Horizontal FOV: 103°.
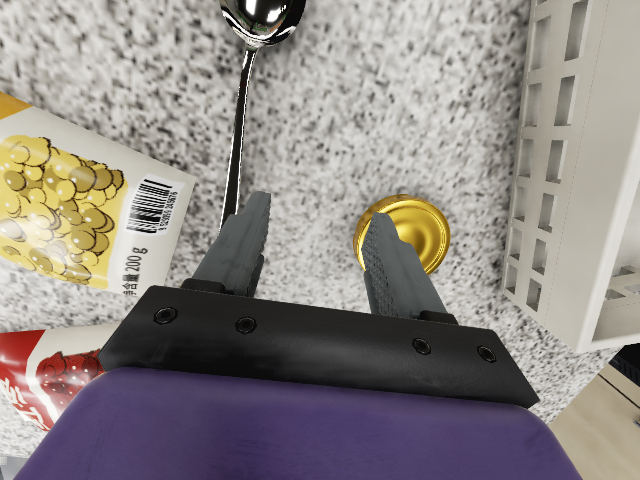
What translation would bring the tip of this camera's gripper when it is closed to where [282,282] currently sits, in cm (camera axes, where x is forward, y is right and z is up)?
(5.7, -3.0, -4.5)

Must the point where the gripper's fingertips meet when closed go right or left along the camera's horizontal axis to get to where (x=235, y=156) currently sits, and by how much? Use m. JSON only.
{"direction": "left", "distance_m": 0.052}

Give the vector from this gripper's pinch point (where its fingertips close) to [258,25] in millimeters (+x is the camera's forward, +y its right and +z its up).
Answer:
(-12, -33, 108)

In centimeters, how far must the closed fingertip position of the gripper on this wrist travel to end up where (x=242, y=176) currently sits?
6.7

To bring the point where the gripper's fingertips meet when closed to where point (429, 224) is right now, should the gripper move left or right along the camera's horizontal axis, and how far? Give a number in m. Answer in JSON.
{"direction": "right", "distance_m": 0.079}

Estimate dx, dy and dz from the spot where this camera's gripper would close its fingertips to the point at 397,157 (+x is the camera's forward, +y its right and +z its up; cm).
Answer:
(2.3, 5.4, 4.7)

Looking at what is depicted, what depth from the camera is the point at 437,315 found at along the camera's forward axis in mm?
86

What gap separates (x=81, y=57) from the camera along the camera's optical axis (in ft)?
0.481

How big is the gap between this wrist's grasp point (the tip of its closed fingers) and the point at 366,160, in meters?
0.060

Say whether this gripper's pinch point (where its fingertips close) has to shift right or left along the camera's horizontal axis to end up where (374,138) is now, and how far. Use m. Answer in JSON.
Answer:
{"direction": "right", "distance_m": 0.037}

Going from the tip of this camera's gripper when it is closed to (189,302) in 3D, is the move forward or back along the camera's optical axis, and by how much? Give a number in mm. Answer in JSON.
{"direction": "back", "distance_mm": 92}

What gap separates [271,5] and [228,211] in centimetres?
12.2

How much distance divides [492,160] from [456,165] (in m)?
0.025

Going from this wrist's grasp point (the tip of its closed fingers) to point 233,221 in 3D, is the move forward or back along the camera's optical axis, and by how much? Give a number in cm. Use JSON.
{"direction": "back", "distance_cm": 4.3}

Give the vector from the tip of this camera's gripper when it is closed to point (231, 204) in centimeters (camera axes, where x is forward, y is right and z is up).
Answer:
(2.6, -6.1, 1.5)

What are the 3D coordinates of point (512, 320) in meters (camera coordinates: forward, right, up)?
(0.238, 0.178, -0.075)

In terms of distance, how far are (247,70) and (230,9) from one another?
1.24 inches

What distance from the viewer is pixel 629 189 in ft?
0.390

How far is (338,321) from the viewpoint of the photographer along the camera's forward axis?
0.214 feet

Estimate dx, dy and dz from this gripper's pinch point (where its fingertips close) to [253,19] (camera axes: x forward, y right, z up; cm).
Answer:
(-1.2, -3.6, 11.1)
